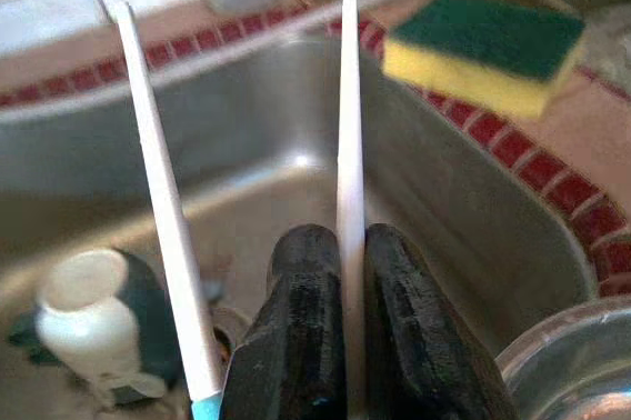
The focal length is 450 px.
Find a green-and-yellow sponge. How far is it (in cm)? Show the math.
Position in the image: (496, 55)
Edges: (388, 35), (569, 70)
Size in the image = sqrt((569 - 388)^2 + (70 - 35)^2) = 184 px
True size ≈ 10.0 cm
Depth = focal length * true size / size in the image = 450 * 10.0 / 184 = 24.5 cm
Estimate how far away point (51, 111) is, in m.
0.313
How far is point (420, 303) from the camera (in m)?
0.067
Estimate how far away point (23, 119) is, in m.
0.311
